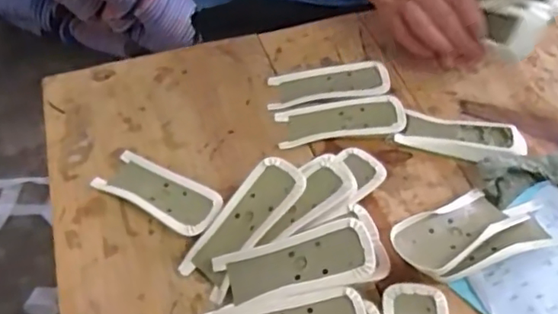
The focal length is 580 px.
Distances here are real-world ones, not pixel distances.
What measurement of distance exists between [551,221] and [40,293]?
1.031 m

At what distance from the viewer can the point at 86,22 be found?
1.630m

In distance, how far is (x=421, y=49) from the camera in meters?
0.609

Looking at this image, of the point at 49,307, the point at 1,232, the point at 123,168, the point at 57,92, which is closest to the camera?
the point at 123,168

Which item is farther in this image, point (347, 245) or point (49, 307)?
point (49, 307)

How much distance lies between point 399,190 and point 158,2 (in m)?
1.182

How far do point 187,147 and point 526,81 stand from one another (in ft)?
1.145

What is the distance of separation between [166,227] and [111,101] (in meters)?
0.165

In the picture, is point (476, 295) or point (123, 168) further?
point (123, 168)

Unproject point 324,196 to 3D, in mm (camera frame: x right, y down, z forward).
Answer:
(36, 31, 457)

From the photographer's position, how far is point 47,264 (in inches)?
48.68

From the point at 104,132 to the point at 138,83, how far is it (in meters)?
0.071

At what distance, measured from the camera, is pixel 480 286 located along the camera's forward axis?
445 mm

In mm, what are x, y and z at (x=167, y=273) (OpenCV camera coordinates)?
(-87, 91, 454)

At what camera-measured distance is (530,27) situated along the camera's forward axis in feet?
1.723

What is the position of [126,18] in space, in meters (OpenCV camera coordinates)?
(-0.404, -0.367, 1.544)

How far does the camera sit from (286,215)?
1.476 feet

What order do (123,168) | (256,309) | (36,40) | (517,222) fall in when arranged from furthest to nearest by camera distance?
(36,40) > (123,168) > (517,222) > (256,309)

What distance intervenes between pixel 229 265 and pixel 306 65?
0.842 ft

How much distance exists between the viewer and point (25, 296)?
1.188 m

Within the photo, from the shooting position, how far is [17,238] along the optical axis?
1.287 m

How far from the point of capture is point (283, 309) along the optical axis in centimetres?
41.3

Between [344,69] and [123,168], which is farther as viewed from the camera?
[344,69]
